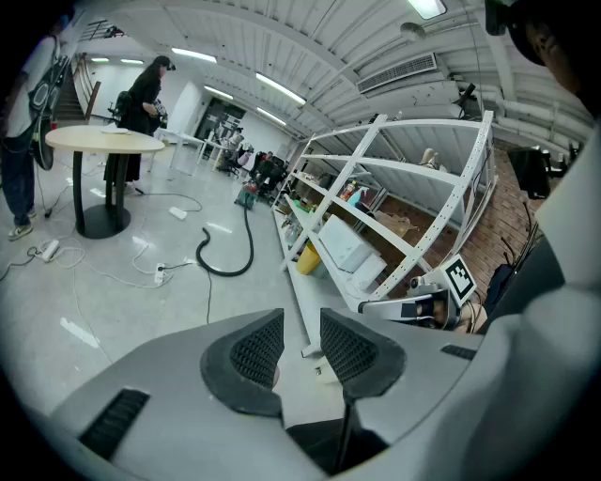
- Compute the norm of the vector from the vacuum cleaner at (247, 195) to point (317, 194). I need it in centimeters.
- About 145.7 cm.
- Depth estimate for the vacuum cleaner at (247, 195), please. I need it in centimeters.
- About 255.0 cm.
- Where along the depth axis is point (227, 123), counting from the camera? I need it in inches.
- About 198.7 in.
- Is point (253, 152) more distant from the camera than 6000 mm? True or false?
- False.
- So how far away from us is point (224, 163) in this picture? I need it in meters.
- About 4.052 m.
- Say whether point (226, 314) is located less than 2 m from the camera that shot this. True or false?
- True.
